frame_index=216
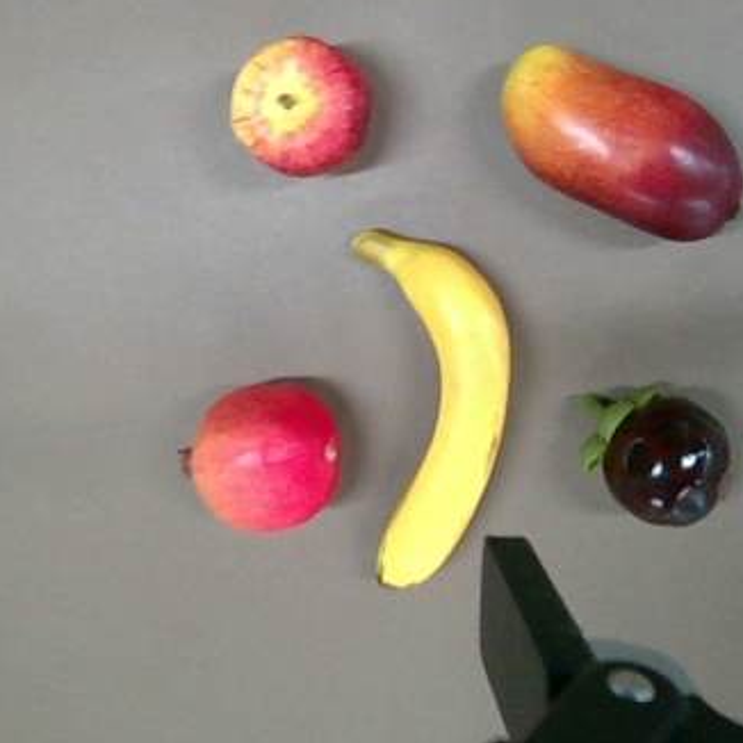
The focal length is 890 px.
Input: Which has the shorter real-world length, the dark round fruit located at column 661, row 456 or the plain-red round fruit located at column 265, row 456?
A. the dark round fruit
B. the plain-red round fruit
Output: A.
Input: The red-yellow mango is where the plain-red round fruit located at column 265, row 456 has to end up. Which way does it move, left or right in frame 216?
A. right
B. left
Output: A.
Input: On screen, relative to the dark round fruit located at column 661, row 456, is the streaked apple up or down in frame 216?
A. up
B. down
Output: A.
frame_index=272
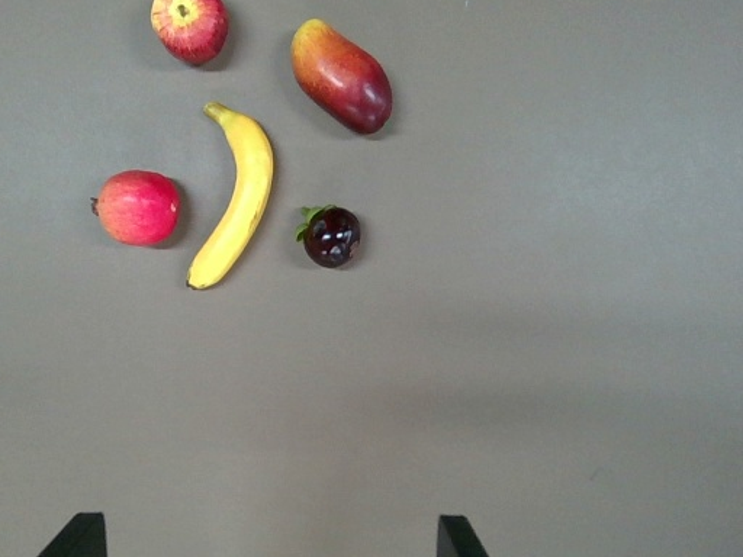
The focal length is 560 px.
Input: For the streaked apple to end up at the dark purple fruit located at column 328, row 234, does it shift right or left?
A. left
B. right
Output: B.
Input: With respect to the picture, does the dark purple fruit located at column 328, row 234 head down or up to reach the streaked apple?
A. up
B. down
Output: A.
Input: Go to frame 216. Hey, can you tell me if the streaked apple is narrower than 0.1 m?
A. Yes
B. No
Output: A.
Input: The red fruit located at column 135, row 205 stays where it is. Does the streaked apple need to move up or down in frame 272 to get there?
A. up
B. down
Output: B.
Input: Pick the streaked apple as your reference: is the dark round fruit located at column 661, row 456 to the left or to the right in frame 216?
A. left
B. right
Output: B.
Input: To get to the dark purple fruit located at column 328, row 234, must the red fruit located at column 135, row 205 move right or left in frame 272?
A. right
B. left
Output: A.
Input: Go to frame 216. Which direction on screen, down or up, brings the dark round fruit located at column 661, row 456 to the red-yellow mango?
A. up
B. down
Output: A.
